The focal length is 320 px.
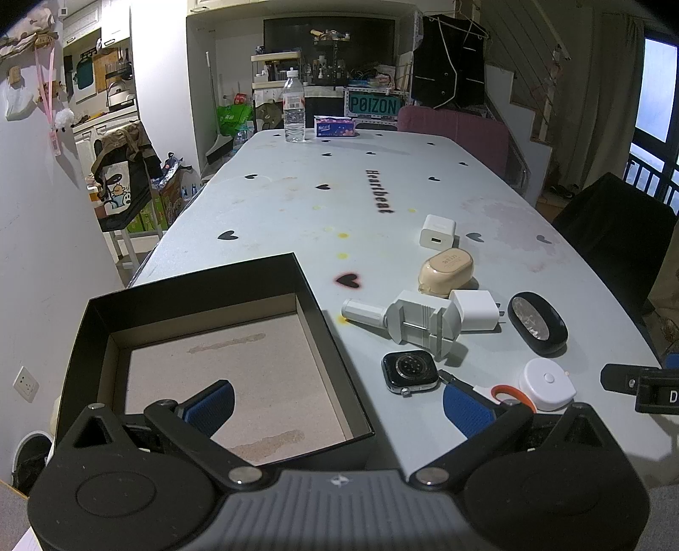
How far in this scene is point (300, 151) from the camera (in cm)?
74.2

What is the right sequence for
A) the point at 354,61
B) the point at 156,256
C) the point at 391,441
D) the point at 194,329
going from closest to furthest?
the point at 391,441 → the point at 194,329 → the point at 156,256 → the point at 354,61

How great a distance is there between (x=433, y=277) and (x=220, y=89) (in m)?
2.44

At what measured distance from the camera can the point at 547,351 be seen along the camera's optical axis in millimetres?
261

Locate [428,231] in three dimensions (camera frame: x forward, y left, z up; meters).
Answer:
(0.390, -0.116, 0.101)

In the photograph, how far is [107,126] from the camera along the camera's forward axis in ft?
5.03

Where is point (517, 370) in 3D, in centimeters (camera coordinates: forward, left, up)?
(25.8, -16.6, -5.7)

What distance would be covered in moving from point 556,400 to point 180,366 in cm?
32.4

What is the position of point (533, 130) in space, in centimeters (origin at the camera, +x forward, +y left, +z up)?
(167.2, -138.7, 127.4)

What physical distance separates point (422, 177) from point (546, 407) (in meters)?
0.55

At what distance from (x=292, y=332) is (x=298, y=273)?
0.189 feet

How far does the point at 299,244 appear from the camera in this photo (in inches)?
15.77

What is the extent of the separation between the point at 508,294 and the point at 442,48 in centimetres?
182.9

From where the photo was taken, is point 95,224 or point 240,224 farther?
point 95,224

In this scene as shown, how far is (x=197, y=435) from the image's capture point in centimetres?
7.3

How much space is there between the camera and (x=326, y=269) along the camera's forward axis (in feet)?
1.18

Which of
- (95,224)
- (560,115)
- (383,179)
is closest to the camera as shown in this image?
(383,179)

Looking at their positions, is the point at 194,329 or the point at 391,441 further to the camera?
the point at 194,329

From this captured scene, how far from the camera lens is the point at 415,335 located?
266mm

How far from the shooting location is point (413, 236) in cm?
42.3

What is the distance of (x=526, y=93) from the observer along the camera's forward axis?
4.846ft

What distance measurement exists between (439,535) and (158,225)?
1966mm

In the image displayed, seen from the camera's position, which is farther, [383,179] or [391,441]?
[383,179]
